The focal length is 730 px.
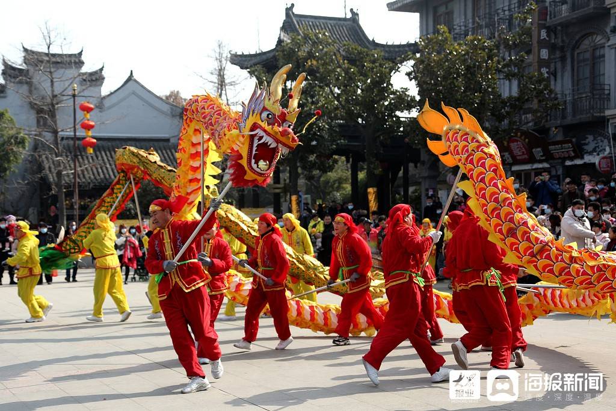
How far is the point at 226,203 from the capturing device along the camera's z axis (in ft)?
38.1

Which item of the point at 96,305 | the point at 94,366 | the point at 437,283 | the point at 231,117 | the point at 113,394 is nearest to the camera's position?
the point at 113,394

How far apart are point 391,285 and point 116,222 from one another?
17.0 metres

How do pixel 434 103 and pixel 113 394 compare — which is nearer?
pixel 113 394

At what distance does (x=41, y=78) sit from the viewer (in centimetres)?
2608

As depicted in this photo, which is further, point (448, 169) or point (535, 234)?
point (448, 169)

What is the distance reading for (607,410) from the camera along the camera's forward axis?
507 centimetres

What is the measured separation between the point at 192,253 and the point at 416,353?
8.94 ft

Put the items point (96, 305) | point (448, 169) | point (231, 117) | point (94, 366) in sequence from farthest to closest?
point (448, 169) → point (96, 305) → point (231, 117) → point (94, 366)

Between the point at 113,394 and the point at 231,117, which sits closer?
the point at 113,394

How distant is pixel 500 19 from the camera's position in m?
20.7

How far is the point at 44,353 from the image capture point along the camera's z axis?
791cm

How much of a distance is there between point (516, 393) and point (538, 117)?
13.9 m

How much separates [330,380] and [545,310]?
2.71m

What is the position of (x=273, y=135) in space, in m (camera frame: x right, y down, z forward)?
(-0.33, -0.67, 7.04)

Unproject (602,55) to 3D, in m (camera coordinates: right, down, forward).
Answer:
(7.56, -3.84, 18.86)

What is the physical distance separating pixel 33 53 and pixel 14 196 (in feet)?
19.2

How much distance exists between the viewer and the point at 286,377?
21.0 feet

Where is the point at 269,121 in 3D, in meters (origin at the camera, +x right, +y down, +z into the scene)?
(-0.37, -0.82, 7.12)

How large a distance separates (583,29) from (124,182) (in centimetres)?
1357

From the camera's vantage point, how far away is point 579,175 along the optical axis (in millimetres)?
19125

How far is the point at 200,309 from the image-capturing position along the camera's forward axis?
6086 mm

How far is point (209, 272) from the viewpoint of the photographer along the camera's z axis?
24.6ft
